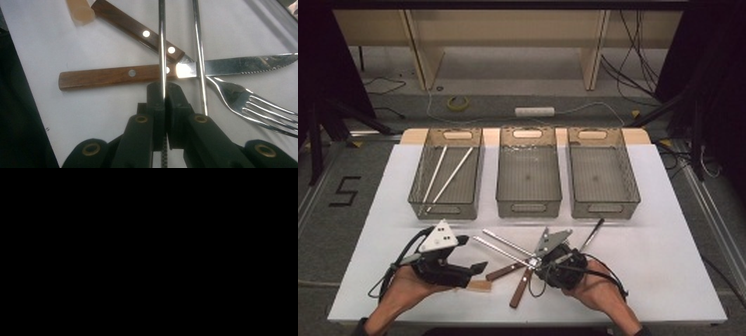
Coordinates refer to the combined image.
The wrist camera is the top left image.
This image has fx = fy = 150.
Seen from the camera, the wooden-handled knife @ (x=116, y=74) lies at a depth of 12.4 cm.
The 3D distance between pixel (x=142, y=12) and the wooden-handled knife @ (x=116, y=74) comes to 7.2 cm.
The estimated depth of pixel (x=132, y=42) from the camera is 14.3 cm.
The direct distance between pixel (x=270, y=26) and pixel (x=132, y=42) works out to 13.3 cm.
